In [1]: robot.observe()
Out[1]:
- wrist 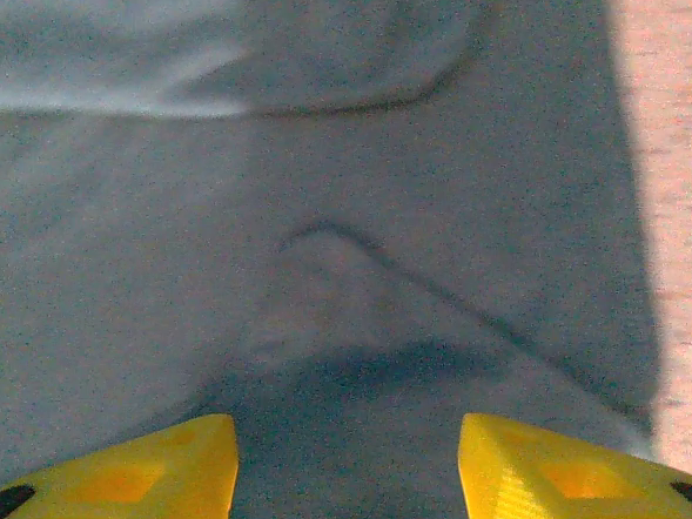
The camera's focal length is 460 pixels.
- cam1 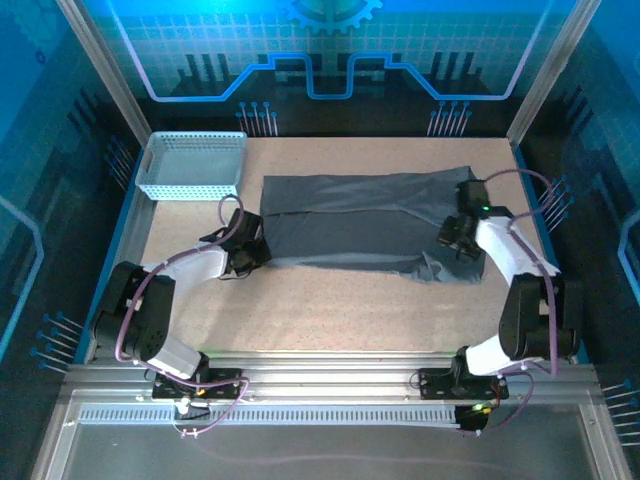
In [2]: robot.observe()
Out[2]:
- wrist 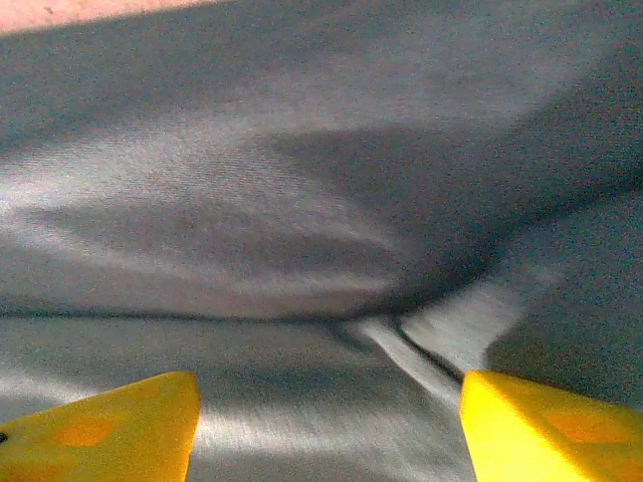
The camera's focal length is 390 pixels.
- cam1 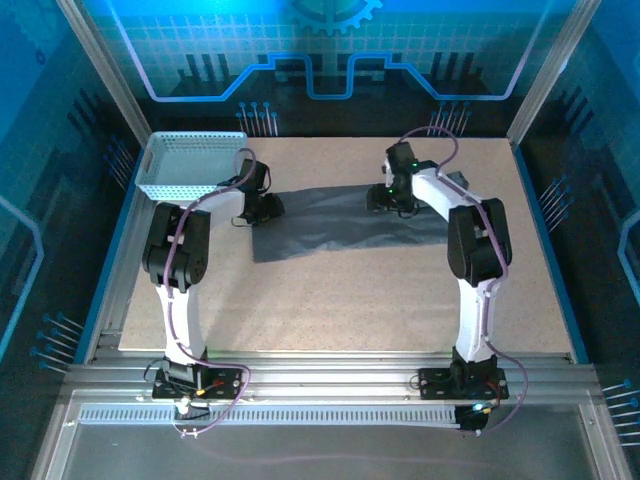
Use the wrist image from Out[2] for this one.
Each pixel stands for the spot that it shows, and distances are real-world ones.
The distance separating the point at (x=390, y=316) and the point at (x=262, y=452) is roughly 0.059 meters.
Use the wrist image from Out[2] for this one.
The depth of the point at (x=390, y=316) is 0.115 meters.
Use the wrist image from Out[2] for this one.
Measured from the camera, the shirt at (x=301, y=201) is 0.127 meters away.
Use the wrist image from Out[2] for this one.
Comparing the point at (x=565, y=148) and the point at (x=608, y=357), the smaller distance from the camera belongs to the point at (x=608, y=357).
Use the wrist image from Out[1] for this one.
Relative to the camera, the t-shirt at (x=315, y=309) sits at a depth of 0.166 meters.
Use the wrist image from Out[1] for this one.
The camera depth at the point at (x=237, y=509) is 0.174 meters.
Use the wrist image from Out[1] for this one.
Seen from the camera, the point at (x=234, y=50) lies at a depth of 0.161 meters.
